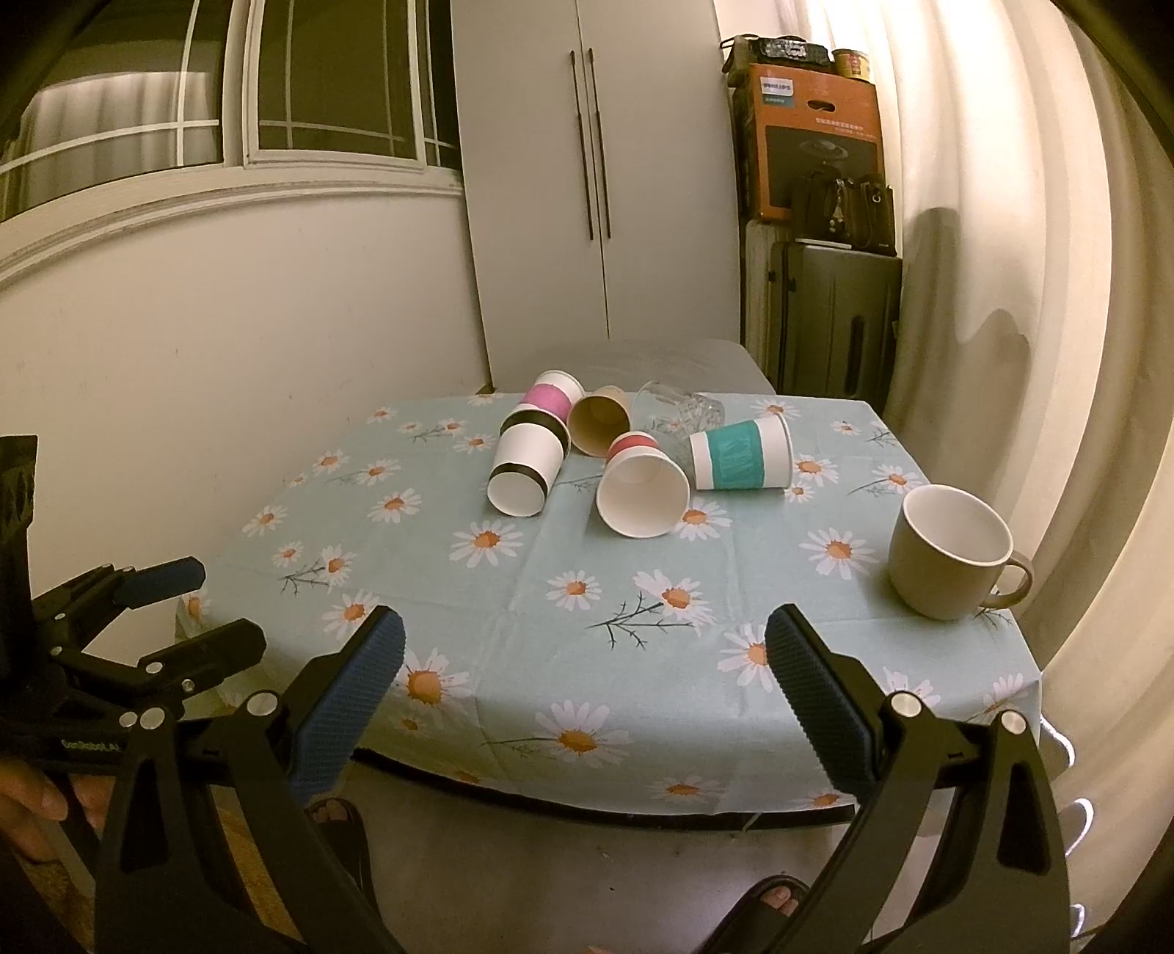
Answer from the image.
To grasp the teal-banded cup located at (748, 455), what opening width is needed?
5.9 cm
Which lies at a shorter distance from the camera: the teal-banded cup located at (748, 455) or the daisy-print cloth?
the daisy-print cloth
what is distance between the beige mug located at (952, 534) and the teal-banded cup located at (748, 455)
19.5 cm
If I'm looking through this camera, how far away is the beige mug located at (952, 534)?
26.3 cm
